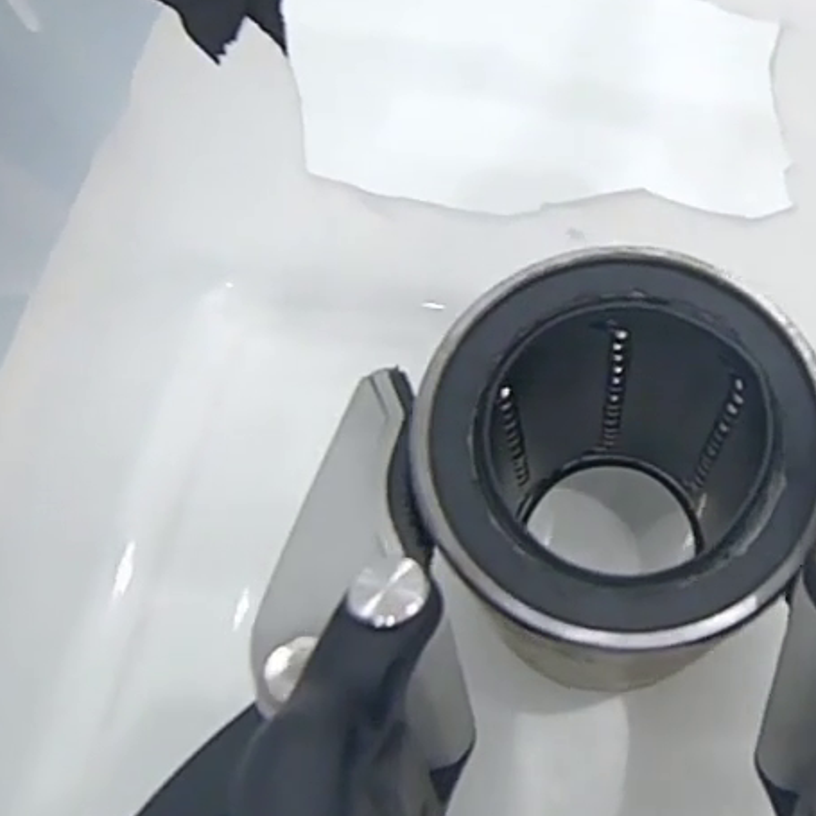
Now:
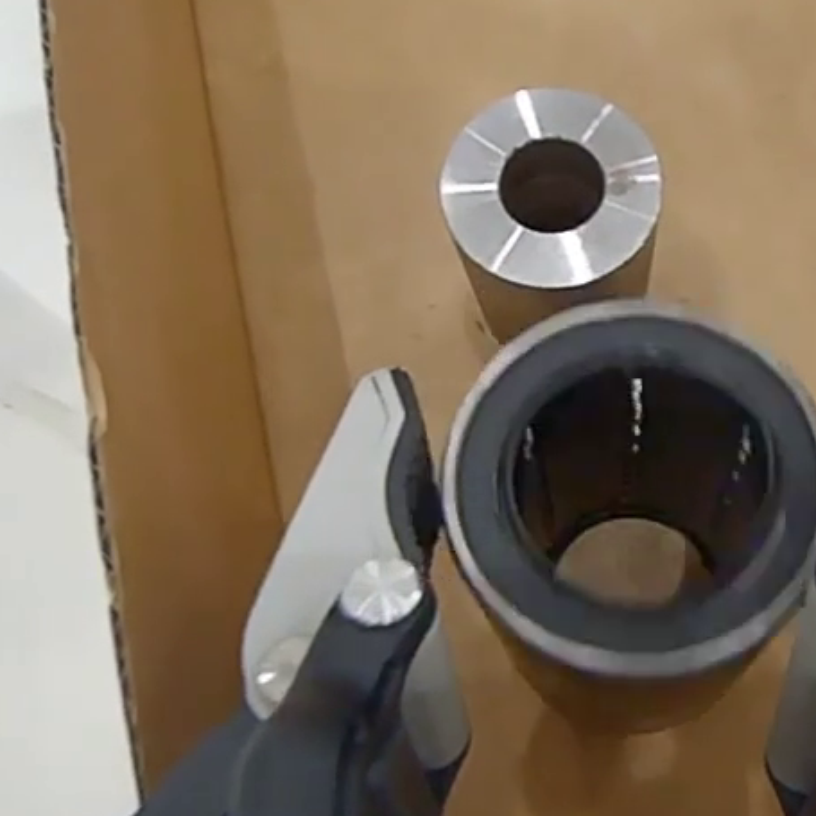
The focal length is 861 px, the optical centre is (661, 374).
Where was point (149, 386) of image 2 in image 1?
out of view
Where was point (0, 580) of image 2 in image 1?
out of view
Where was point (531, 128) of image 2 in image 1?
out of view
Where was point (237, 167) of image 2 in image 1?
out of view
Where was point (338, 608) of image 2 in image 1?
on the gripper
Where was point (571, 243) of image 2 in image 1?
out of view
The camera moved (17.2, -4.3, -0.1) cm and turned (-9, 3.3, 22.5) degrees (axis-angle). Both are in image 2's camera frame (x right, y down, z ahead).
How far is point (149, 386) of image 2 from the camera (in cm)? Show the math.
Match in image 1: out of view, so can't triangulate
Depth ≈ 13.4 cm
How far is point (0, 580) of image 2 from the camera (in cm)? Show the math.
Match in image 1: out of view, so can't triangulate
Depth ≈ 17.5 cm
